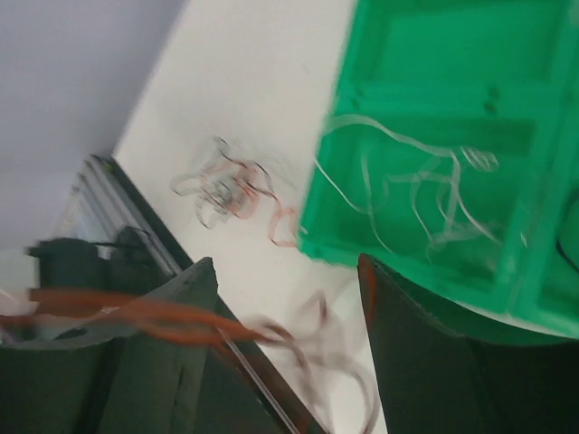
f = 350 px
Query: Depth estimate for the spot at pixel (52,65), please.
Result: roughly 543 millimetres
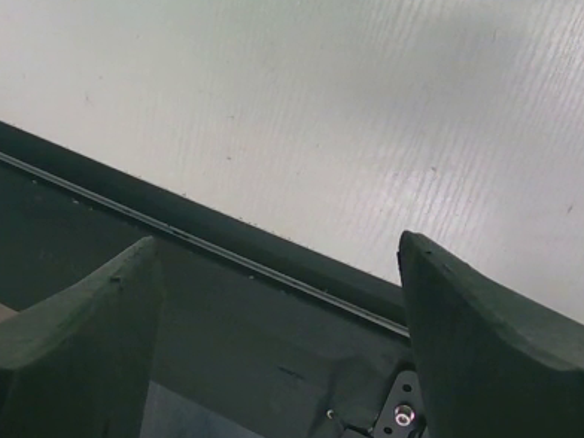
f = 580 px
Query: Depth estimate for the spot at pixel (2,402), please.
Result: roughly 66 millimetres
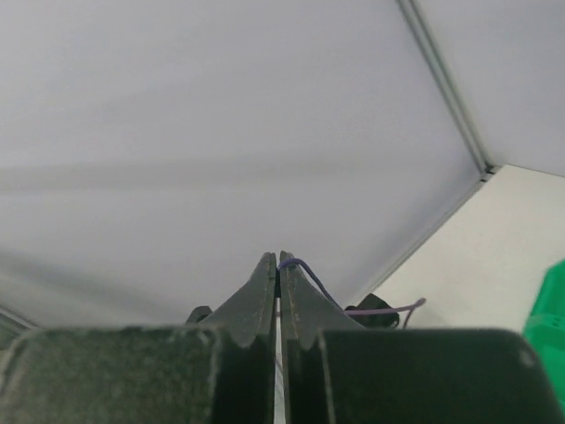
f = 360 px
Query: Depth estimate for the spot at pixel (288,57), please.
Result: roughly 723 millimetres
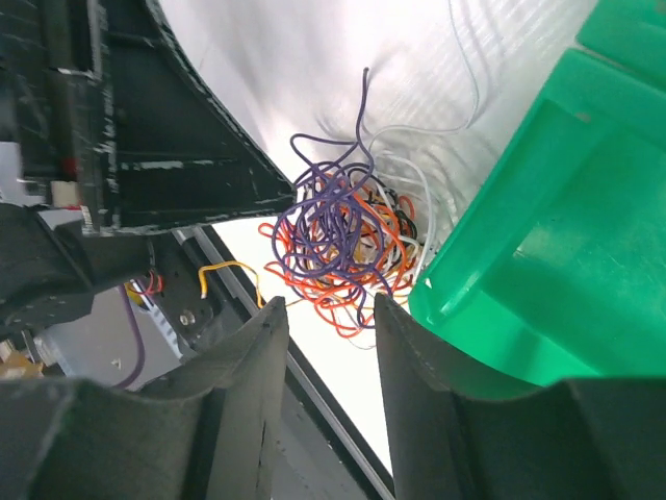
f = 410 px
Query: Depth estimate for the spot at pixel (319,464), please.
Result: roughly 339 millimetres
